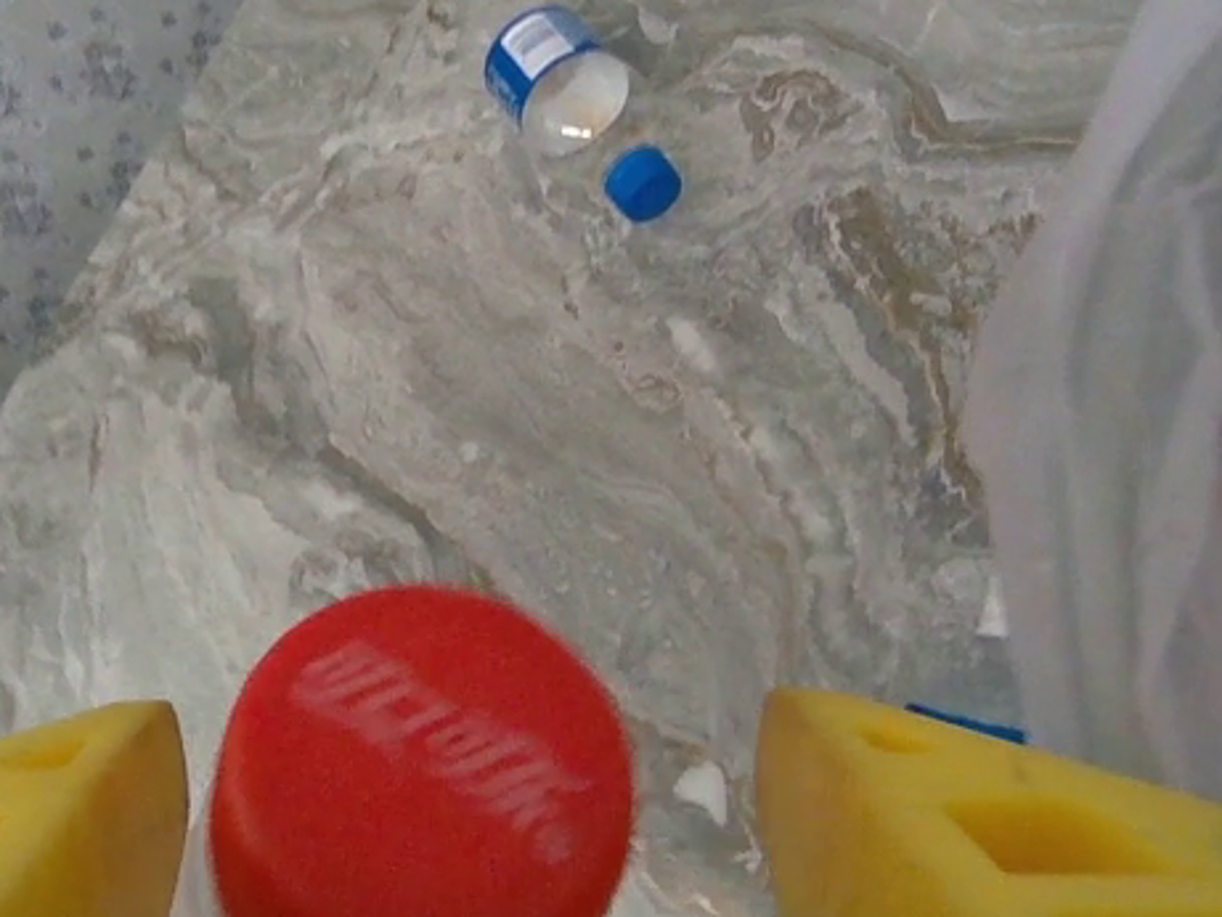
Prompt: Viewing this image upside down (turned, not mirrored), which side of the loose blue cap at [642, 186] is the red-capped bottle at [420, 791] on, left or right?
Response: right

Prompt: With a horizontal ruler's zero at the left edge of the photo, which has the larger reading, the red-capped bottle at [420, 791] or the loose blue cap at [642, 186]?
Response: the loose blue cap

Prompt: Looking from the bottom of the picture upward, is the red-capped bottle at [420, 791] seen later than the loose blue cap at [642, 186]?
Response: no

